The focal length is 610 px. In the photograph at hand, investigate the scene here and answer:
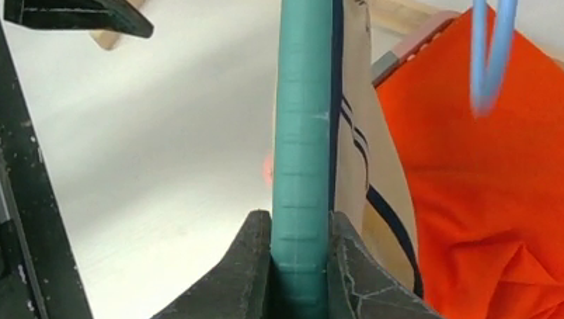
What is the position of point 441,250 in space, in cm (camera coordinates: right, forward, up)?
(10.9, 40.9, -6.2)

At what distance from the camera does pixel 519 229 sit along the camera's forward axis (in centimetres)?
40.0

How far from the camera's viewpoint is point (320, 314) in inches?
4.19

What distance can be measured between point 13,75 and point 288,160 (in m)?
0.606

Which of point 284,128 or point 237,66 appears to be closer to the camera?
point 284,128

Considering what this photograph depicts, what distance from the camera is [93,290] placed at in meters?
0.538

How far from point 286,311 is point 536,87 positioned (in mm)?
373

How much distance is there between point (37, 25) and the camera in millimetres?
371

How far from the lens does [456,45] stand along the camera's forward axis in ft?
1.523

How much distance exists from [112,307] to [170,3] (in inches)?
12.20

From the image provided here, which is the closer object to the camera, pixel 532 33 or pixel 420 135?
pixel 420 135

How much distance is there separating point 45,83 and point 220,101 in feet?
0.620

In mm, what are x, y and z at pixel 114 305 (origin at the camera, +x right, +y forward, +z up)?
(-144, 529, -126)

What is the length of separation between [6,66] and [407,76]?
16.88 inches

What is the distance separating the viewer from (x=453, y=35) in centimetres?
46.8

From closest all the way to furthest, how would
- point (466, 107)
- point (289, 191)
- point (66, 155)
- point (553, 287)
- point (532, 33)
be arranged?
point (289, 191)
point (553, 287)
point (466, 107)
point (532, 33)
point (66, 155)

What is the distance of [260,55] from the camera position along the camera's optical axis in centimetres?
59.4

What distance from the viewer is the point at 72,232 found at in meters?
0.561

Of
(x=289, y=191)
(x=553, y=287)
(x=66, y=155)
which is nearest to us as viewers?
(x=289, y=191)

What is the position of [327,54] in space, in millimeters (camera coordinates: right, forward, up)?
(9, 118, 21)

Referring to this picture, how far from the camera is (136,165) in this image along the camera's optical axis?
57.4cm

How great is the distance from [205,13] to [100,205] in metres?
0.220

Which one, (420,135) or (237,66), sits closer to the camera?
(420,135)
